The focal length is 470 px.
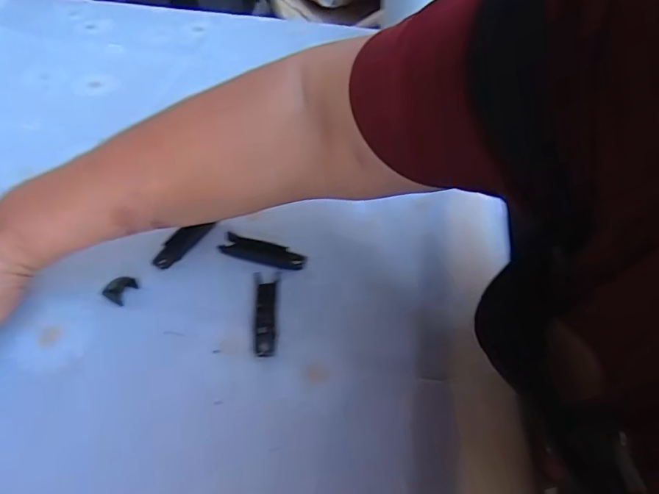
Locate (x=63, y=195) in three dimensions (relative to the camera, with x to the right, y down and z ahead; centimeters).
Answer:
(-15.4, -3.0, 27.3)

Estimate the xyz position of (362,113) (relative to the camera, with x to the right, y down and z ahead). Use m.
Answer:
(0.018, -0.073, 0.258)

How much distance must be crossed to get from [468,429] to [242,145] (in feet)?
0.710

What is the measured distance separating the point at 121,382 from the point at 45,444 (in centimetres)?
4.8

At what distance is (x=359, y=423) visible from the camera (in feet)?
0.927

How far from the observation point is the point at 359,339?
0.307m

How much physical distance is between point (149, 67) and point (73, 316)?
33.0cm

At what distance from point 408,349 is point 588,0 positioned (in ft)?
0.677

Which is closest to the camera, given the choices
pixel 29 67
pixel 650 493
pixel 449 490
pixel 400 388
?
pixel 650 493

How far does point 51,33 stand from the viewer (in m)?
0.583

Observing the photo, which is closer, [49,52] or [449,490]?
[449,490]

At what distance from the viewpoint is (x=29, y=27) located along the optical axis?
58.9cm

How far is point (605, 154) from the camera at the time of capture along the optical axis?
221 mm

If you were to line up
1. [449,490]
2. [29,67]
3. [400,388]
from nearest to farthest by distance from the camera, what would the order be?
1. [449,490]
2. [400,388]
3. [29,67]

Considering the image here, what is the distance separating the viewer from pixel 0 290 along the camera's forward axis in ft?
0.871

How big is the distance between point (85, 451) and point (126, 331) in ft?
0.250

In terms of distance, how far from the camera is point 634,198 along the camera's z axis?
0.723ft

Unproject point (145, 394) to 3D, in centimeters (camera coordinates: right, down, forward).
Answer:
(-11.0, 8.8, 28.3)

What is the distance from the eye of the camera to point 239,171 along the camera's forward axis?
0.943 feet

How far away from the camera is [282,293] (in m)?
0.332

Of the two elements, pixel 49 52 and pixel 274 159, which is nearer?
pixel 274 159

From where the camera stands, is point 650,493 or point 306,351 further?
point 306,351

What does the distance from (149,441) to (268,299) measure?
113 millimetres
